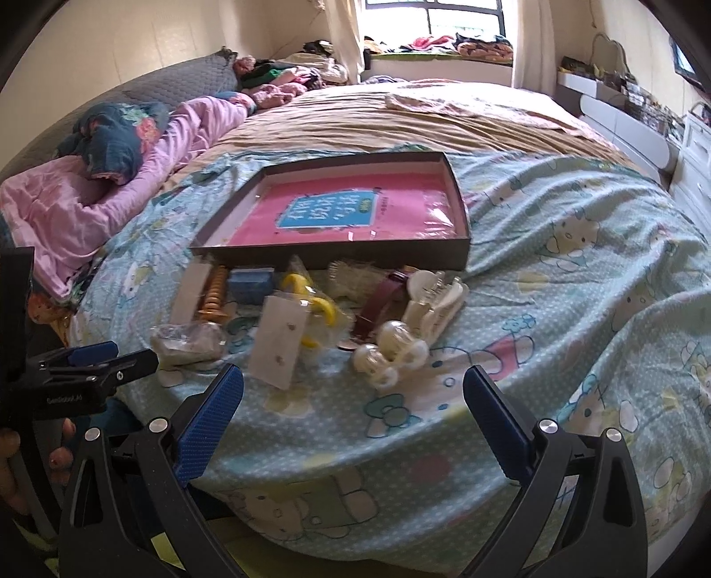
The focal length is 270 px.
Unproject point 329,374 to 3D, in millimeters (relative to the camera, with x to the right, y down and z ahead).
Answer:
(-17, 58, 190)

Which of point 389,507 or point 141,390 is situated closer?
point 389,507

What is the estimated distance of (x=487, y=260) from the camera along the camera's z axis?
23.5 cm

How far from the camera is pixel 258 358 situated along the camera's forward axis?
0.634 feet

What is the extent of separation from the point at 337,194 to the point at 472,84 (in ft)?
4.732

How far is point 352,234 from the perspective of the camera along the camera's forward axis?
0.298 metres

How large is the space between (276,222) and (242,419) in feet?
0.824

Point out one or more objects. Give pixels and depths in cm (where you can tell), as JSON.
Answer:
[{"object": "maroon strap", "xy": [382, 303], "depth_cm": 19.3}, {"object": "tan blanket", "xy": [356, 116], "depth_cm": 72.4}, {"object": "orange spiral band", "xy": [213, 294]}, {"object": "light blue cartoon sheet", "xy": [578, 276], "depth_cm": 20.4}, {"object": "clear bag", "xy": [187, 343]}, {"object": "blue box", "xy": [251, 285], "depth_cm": 23.1}]

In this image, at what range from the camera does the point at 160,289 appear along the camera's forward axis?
0.293 m

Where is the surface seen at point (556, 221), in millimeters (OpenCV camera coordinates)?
(230, -80, 237)

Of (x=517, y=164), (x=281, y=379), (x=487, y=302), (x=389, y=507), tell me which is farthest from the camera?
(x=517, y=164)

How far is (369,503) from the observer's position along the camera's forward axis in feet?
0.431

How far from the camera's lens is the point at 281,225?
0.333 meters

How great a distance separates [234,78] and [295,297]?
2309 mm

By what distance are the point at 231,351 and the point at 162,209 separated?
0.490 m

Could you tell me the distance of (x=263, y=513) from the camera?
15.1 cm

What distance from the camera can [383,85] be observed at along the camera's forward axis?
1.222 m

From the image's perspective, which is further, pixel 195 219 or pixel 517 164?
pixel 195 219
